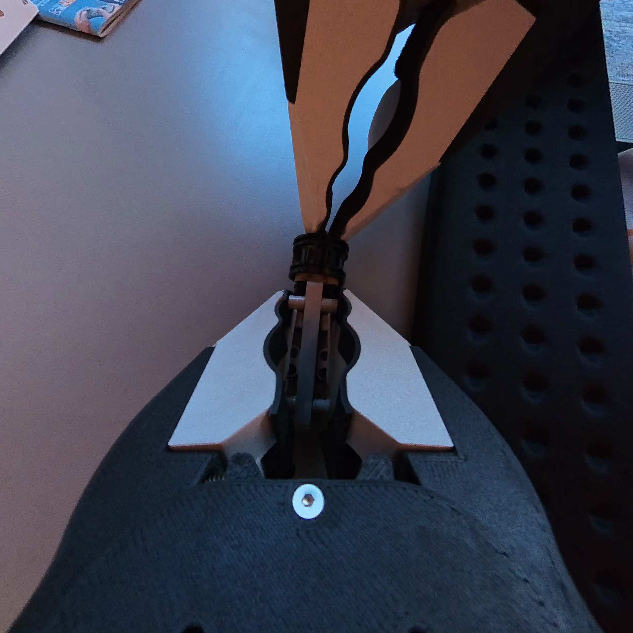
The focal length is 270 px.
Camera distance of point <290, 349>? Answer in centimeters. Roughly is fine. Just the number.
13
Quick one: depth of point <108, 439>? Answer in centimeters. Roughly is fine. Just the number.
14
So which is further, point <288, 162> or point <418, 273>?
point <288, 162>
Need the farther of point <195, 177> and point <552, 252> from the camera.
point <195, 177>
